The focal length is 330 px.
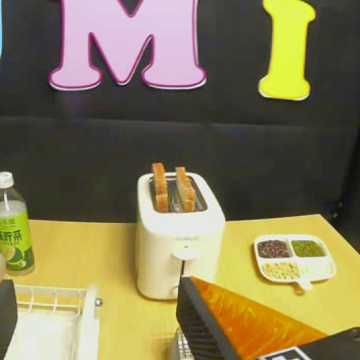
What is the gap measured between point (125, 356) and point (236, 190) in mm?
583

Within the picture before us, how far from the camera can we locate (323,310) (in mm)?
488

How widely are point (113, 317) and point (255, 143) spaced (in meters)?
0.58

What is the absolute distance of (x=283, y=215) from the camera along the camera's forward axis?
3.159 ft

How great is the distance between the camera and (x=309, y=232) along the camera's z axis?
2.435 ft

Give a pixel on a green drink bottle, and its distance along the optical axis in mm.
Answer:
(11, 224), 465 mm

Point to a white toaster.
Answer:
(179, 240)

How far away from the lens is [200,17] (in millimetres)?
674

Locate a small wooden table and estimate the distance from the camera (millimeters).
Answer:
[108, 247], 639 millimeters

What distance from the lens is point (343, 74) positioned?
83.1 cm

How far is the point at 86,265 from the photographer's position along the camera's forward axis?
57.4cm

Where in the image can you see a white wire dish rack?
[52,340]

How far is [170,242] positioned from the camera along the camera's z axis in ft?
1.48

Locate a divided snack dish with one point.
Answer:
(294, 258)

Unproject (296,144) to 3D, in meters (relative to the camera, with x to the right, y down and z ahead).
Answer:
(0.324, -0.101, 0.875)

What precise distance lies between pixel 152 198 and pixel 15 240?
0.23 metres

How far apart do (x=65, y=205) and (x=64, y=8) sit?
0.52 m

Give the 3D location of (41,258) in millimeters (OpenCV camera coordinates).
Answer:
(-250, 174, 574)

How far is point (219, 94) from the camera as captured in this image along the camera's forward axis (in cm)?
75.8

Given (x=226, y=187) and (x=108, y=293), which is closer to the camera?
(x=108, y=293)

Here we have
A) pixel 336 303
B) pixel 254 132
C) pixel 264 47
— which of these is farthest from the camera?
pixel 254 132

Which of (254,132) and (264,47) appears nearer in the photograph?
(264,47)
